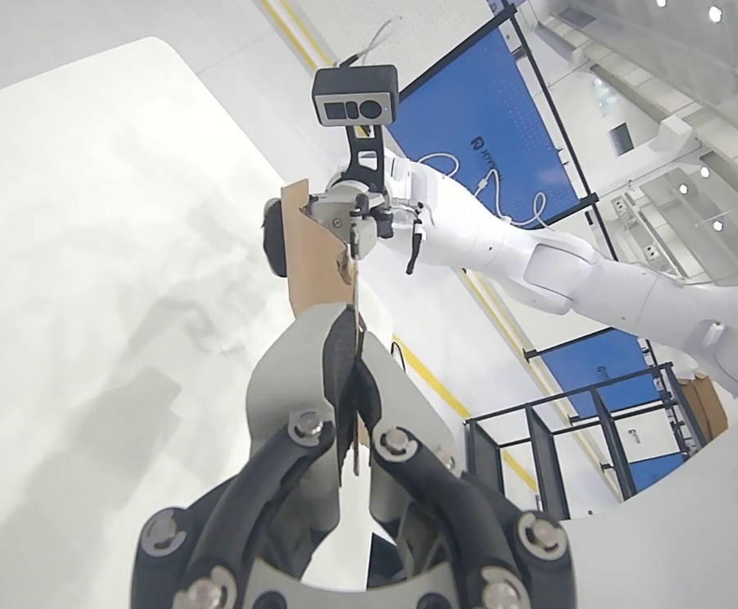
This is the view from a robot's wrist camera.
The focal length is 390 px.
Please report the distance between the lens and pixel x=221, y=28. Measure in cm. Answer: 192.2
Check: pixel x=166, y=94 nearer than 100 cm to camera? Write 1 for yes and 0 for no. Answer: 1
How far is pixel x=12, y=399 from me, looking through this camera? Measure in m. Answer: 0.242
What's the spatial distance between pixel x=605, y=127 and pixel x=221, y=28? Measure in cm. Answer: 519.8
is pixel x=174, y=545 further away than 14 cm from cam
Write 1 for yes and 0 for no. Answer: 0
